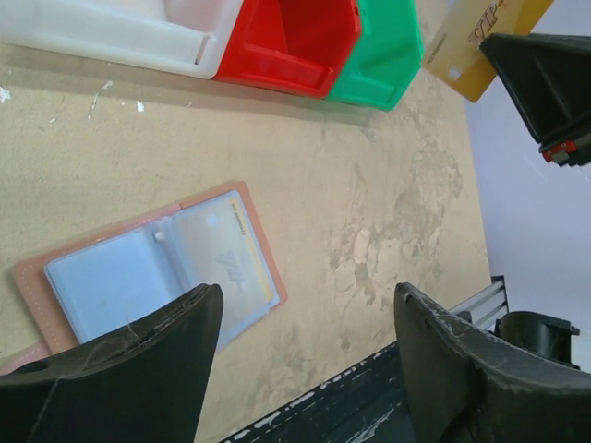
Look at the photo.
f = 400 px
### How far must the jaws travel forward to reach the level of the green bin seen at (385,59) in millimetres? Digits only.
350

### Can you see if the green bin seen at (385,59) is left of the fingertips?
No

